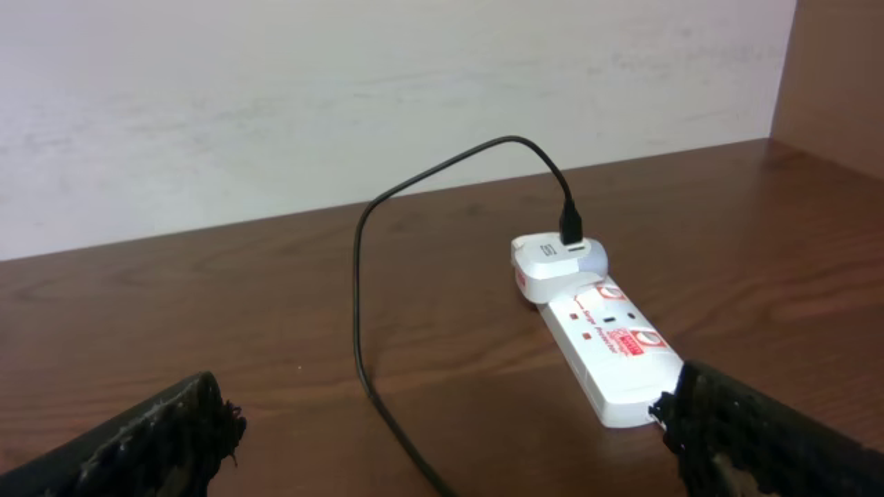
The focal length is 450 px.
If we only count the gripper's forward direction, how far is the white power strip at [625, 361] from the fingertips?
About 16.1 centimeters

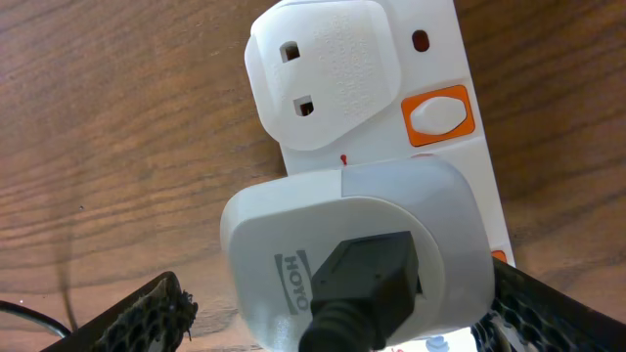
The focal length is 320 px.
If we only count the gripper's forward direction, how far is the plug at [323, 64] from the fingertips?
About 3.2 centimeters

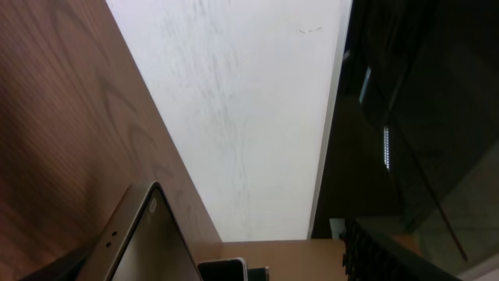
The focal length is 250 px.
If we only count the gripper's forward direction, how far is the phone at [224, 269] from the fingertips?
About 6.6 centimeters

